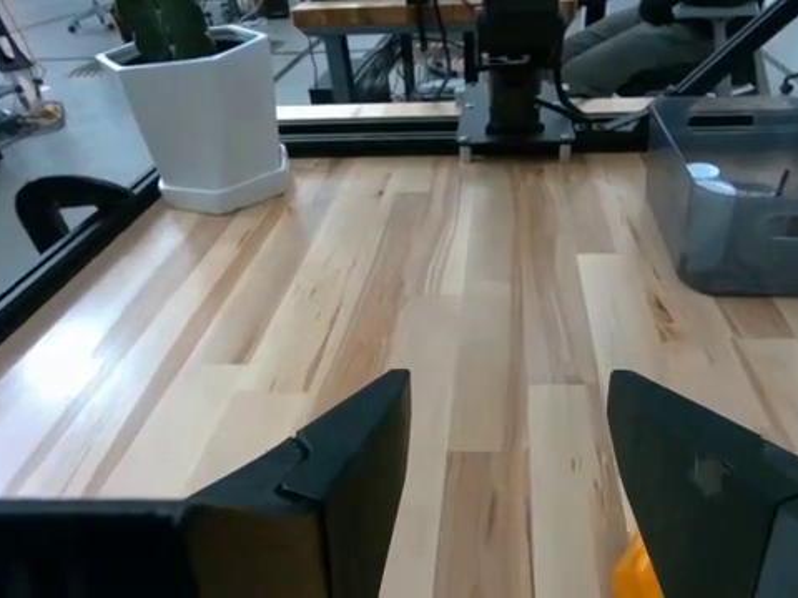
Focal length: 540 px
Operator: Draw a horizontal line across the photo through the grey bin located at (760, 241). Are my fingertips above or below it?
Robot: In the photo, the fingertips are below the grey bin located at (760, 241).
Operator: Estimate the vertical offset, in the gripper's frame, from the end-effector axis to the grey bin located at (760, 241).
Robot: Move 2.7 centimetres down.
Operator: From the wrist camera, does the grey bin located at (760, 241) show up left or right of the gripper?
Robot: My answer: right.
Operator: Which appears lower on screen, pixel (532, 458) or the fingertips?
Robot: Pixel (532, 458) is lower in the photo.
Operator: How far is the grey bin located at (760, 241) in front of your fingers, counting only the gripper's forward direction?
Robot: 25.2 centimetres in the pointing direction.
